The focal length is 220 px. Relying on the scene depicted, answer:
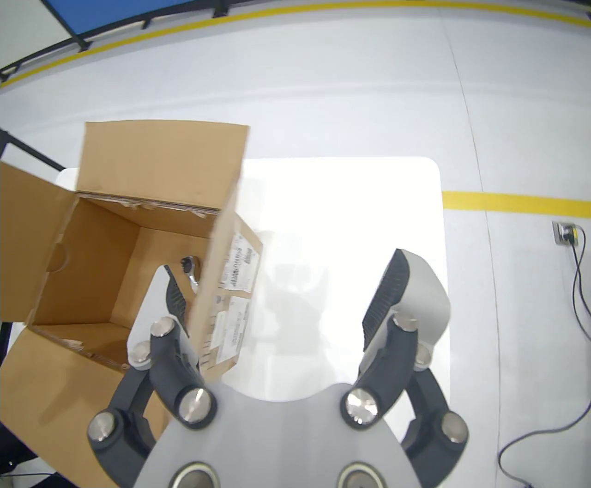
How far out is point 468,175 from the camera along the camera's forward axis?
108.6 cm

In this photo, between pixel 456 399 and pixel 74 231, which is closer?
pixel 74 231

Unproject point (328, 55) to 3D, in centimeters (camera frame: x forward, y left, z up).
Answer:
(142.8, -29.3, 129.4)

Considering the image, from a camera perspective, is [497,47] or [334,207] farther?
[497,47]

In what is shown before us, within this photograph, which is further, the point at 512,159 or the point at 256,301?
the point at 512,159

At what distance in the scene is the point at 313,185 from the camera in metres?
0.463

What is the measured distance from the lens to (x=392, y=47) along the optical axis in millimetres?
1371

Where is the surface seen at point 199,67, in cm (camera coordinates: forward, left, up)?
(157.1, 63.8, 132.2)

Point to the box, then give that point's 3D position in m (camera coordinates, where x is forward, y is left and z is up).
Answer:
(162, 157), at (0.328, 0.185, 0.131)

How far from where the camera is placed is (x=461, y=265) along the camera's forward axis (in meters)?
0.962

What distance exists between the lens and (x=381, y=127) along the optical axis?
122.3cm

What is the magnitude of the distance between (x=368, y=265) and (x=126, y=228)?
1.623 ft

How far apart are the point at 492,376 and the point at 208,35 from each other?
276.3 cm

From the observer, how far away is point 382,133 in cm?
121.1

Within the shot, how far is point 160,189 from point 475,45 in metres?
2.156

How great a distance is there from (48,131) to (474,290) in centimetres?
302.3

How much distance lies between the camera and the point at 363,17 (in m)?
1.486

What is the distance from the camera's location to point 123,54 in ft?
5.788
